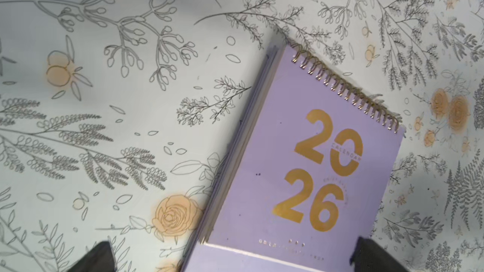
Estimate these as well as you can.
Q1. how far r the fingers from the spiral binding
Reply in plain English.
A1. The spiral binding sits 0.159 m from the gripper's fingertips.

